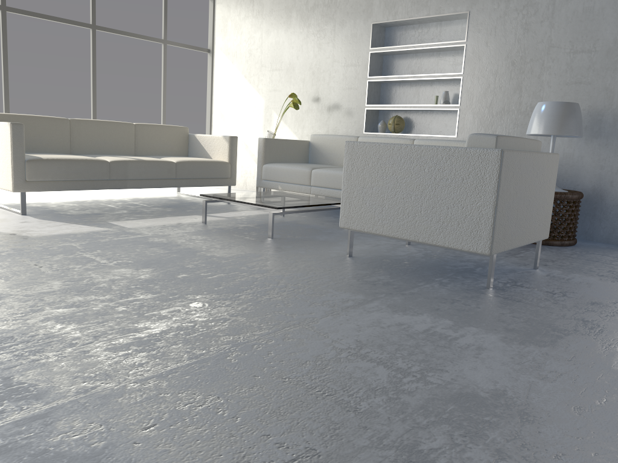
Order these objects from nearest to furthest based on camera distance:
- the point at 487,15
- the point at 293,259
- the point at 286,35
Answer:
the point at 293,259
the point at 487,15
the point at 286,35

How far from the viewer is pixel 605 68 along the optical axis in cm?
365

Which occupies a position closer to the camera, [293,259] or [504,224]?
[504,224]

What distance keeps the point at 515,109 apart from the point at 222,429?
371cm

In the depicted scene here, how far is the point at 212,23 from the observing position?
7.34 metres

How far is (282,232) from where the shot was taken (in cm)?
341

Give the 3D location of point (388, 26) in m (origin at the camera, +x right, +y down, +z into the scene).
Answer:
(0.73, -1.89, 4.92)

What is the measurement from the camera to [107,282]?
2.06 metres

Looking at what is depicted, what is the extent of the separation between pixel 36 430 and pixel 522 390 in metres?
1.09

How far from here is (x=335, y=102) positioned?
5.18 m

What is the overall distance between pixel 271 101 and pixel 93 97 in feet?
7.27

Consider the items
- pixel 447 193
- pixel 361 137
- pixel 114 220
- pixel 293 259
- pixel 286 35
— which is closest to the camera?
pixel 447 193

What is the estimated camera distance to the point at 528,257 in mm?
3067

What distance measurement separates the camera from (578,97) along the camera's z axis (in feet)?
12.4

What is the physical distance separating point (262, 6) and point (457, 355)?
16.7 ft

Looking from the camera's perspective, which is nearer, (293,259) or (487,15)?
(293,259)

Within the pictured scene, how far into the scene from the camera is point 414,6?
4.55m

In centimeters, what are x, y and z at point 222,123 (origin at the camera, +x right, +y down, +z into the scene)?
(-102, -127, 629)

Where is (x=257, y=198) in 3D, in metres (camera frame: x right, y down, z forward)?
(-0.34, -0.22, 3.53)

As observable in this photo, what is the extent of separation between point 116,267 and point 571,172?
3.18 meters

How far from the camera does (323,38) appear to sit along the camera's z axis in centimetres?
521

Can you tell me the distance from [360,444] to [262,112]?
16.8 ft

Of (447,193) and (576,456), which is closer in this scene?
(576,456)
